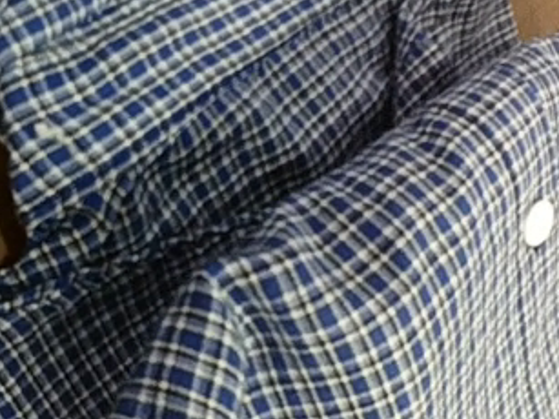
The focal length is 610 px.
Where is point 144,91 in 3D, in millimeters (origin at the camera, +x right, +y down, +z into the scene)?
(-31, -27, 138)

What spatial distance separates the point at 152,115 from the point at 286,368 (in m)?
0.07

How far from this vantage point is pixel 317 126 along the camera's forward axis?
179 millimetres

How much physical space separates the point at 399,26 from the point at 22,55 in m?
0.13

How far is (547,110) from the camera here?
15.8cm

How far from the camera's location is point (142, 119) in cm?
13.8

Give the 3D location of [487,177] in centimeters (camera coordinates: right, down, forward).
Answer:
(5.0, -0.7, 14.1)

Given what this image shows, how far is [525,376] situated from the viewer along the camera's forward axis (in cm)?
17.9

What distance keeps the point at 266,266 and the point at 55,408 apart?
65 mm

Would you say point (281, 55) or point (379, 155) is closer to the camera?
point (379, 155)

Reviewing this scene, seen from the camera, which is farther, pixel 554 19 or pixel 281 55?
pixel 554 19

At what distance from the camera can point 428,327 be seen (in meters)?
0.13

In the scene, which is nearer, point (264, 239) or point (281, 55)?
point (264, 239)

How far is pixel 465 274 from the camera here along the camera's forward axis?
0.14m

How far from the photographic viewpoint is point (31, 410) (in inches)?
5.09

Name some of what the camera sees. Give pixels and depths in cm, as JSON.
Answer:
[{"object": "shirt", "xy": [346, 245], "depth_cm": 12.0}]

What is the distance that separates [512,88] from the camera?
154mm
